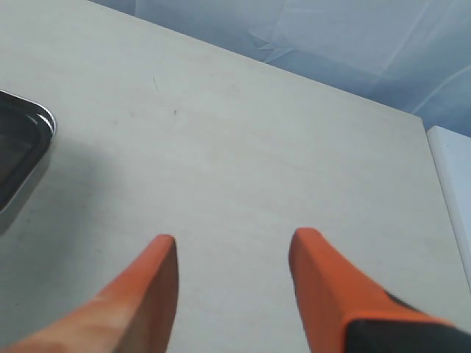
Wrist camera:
### Could you estimate how far the lidded box at column 22, row 147 is from the camera? In mm, please. Just the number.
411

### Do we move right or left to line up with the lidded box at column 22, row 147?
left

